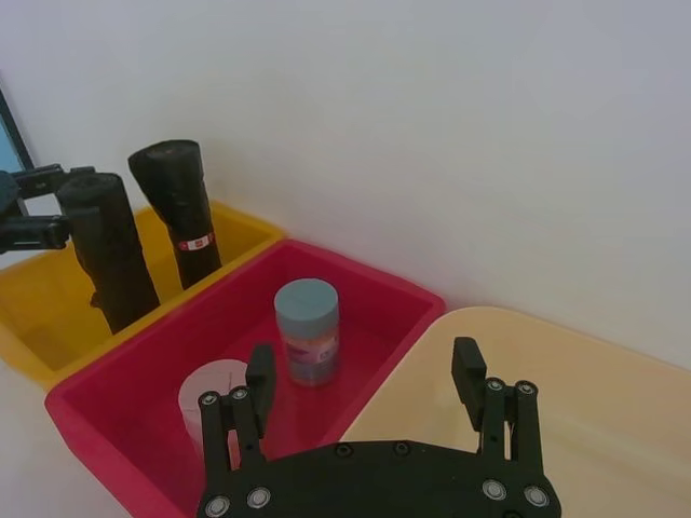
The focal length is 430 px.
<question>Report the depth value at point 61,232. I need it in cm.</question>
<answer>28.7 centimetres</answer>
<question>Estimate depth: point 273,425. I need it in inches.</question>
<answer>12.8 inches</answer>
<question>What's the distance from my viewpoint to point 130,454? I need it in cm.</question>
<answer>30.6 centimetres</answer>
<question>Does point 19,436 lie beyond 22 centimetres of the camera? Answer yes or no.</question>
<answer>Yes</answer>
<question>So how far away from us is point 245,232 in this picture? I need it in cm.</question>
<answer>45.2 centimetres</answer>
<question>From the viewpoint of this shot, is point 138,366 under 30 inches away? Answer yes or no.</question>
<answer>Yes</answer>
